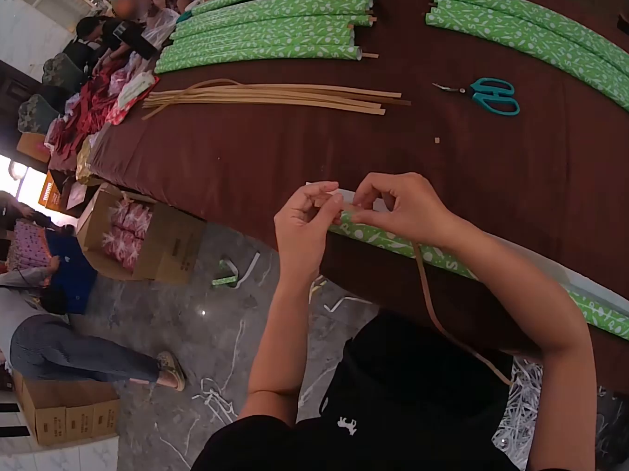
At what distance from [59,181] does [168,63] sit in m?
2.461

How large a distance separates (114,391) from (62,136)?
2.149m

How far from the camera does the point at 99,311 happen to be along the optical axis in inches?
67.56

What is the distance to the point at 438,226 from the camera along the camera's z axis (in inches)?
10.85

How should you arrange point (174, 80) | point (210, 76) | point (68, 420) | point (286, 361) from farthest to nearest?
point (68, 420) → point (174, 80) → point (210, 76) → point (286, 361)

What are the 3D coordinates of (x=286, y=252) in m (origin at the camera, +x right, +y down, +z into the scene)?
(-0.032, 0.020, 0.328)

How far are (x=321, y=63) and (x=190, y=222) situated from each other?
1.071m

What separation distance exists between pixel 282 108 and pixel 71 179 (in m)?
2.392

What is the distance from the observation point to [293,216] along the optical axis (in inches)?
12.70

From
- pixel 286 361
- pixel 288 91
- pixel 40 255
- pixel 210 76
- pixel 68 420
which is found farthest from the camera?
pixel 40 255

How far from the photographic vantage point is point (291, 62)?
541mm

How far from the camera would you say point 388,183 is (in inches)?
11.65

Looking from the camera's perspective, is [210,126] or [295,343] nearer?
[295,343]

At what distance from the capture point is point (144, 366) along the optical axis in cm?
150.6

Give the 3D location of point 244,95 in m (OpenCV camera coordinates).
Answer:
(-0.146, -0.302, 0.547)

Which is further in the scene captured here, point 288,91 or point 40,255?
point 40,255

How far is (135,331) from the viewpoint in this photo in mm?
1519

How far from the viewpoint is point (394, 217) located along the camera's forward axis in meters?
0.296

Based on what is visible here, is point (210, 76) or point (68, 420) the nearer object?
point (210, 76)

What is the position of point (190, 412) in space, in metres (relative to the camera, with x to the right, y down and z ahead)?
(-0.665, 0.962, 1.226)

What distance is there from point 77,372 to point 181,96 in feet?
5.233

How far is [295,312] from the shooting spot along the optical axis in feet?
1.111

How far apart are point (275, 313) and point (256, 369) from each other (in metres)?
0.101
